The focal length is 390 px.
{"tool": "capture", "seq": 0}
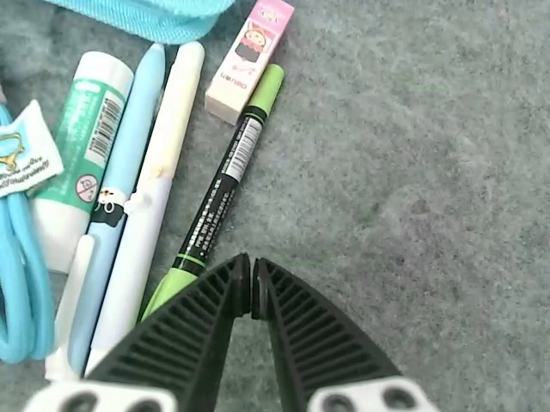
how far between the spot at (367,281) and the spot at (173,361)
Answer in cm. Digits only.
9.9
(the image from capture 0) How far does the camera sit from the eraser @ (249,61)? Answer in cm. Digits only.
16.5
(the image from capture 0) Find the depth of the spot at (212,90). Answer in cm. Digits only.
15.8
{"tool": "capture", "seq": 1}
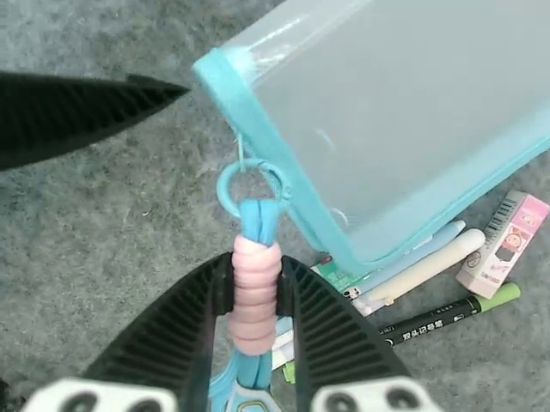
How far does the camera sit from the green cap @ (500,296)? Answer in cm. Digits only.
22.4
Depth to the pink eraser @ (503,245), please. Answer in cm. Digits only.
21.1
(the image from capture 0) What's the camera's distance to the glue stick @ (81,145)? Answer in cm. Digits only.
13.6
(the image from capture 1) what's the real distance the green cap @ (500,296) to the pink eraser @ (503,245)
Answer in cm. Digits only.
3.4
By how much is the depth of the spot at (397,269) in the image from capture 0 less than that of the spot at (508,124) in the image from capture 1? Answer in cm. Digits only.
4.0
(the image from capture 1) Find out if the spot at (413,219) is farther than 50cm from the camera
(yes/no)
no
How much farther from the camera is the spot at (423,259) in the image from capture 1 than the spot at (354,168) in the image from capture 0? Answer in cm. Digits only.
4.2
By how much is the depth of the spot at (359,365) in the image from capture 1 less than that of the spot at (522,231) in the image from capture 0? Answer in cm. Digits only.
9.7
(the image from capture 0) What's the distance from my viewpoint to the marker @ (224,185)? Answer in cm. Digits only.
15.4
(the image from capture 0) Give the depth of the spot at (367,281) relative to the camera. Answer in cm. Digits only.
16.2
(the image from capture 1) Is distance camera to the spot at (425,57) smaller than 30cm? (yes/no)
yes
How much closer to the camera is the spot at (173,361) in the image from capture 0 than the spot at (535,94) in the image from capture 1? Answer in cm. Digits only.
12.2
